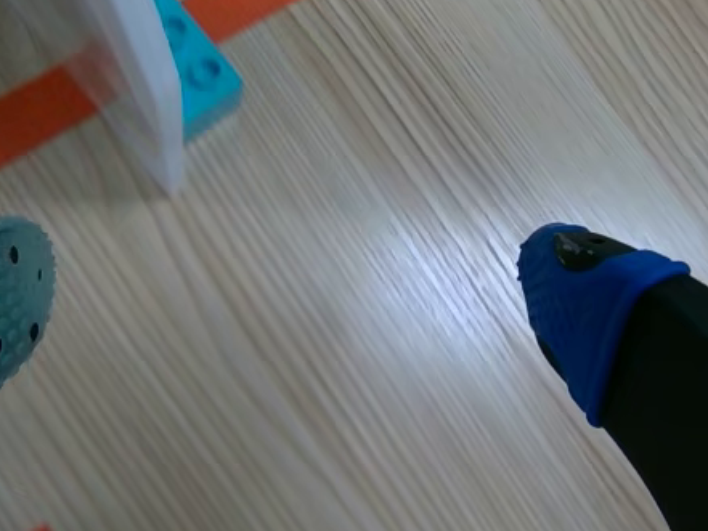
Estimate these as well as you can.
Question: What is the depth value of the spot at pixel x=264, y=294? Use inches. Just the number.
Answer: 8.2

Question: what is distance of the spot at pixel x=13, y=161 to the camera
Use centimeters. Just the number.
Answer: 19.5

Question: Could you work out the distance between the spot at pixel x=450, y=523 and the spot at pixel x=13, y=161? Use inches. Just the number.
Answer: 7.3

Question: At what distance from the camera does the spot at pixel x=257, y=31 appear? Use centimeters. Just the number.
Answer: 21.5

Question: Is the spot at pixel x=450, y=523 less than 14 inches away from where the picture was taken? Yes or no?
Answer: yes

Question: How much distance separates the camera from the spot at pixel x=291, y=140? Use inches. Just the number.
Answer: 8.4

